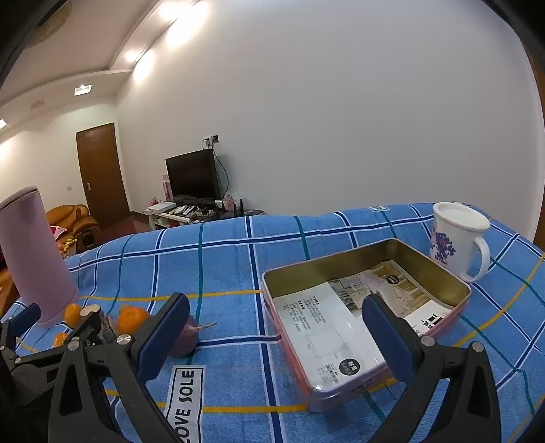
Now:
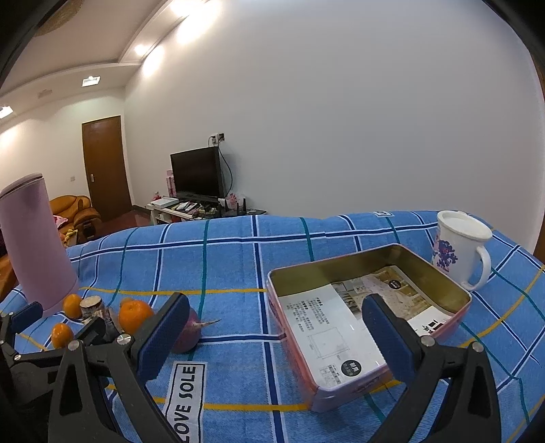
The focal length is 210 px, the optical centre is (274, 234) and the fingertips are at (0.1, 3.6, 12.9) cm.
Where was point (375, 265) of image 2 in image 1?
[372, 261]
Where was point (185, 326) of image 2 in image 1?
[183, 330]
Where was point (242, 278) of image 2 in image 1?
[238, 280]
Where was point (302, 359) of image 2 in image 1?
[297, 360]
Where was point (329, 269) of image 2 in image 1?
[325, 267]
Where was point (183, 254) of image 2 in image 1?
[179, 258]
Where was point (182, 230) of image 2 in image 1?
[178, 235]
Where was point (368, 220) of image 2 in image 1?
[363, 215]
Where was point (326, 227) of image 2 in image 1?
[322, 225]
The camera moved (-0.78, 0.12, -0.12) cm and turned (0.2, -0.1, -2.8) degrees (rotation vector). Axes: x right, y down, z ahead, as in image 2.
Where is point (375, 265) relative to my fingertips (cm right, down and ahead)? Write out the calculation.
Match in image 1: (372, 261)
Lens distortion: small
Without the rotation = (372, 261) rotated by (-0.2, 0.1, 2.8) degrees = (371, 267)
Parallax in x = 371 − 375 = -4 px, too small to triangulate
Estimated depth ≈ 27.9 cm
Right of the camera ≈ 14.7 cm
Down from the camera ≈ 4.5 cm
From the fingertips = (right, down, depth) − fingertips = (14.7, 4.5, 27.9) − (0.1, 3.6, 12.9) = (14.6, 0.9, 15.0) cm
Between the fingers? no
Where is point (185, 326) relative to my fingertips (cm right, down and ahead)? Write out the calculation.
Match in image 1: (183, 330)
Lens distortion: too large to triangulate
Estimated depth ≈ 17.0 cm
Right of the camera ≈ -8.4 cm
Down from the camera ≈ 8.6 cm
From the fingertips = (right, down, depth) − fingertips = (-8.4, 8.6, 17.0) − (0.1, 3.6, 12.9) = (-8.5, 5.0, 4.1) cm
Between the fingers? no
